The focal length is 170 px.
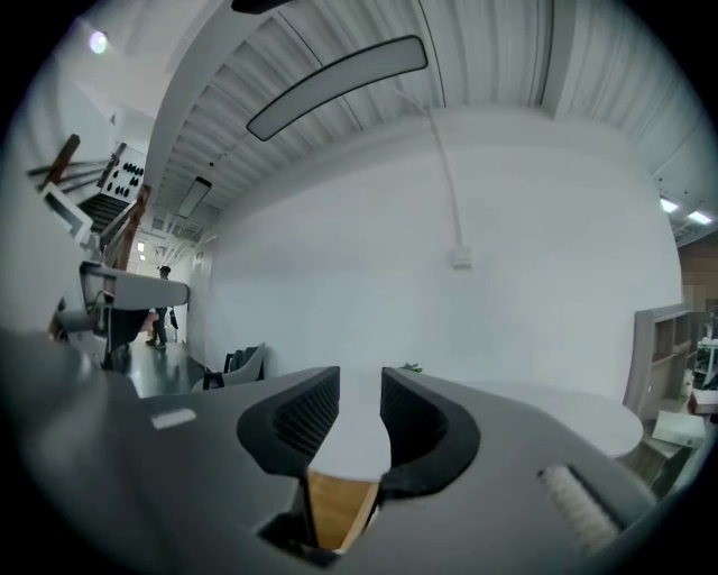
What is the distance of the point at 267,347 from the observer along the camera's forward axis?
119.4cm

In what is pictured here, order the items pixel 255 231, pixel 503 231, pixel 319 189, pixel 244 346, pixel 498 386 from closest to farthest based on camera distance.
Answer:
pixel 498 386 → pixel 503 231 → pixel 319 189 → pixel 244 346 → pixel 255 231

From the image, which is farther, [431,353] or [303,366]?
[303,366]

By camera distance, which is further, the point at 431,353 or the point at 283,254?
the point at 283,254

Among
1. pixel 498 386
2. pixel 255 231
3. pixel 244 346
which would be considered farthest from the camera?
pixel 255 231

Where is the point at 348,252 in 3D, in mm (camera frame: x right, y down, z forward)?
(-74, -200, 991)

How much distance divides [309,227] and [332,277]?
0.463 metres

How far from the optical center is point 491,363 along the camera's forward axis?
1.954 ft

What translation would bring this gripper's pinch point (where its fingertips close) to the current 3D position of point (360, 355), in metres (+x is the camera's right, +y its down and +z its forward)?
(0.007, 0.322, 0.756)

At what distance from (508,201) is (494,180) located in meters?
0.148

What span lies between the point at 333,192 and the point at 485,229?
3.264 ft

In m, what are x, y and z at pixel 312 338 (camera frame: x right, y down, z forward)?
(-0.305, 0.335, 1.015)

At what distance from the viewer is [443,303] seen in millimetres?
730

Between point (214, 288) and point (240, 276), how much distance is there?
0.760 meters

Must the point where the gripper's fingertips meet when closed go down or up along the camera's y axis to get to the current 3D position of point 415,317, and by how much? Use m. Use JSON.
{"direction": "down", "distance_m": 0.099}

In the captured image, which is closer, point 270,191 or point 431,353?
point 431,353

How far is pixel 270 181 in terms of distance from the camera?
1.584m

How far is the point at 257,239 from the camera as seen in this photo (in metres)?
1.471

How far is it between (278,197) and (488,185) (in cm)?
168.9

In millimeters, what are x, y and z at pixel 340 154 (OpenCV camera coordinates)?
(-165, -1076, 1170)

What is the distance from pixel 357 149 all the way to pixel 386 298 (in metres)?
1.158

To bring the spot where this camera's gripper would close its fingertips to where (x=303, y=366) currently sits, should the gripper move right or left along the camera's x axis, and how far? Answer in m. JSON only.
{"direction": "left", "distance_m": 0.371}

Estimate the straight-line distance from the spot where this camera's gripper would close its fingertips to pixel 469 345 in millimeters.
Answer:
766

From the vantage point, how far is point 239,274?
5.036 feet

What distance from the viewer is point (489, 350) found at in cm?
61.0

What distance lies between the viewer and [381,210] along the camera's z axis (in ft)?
3.063

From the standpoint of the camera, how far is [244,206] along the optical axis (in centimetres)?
179.2
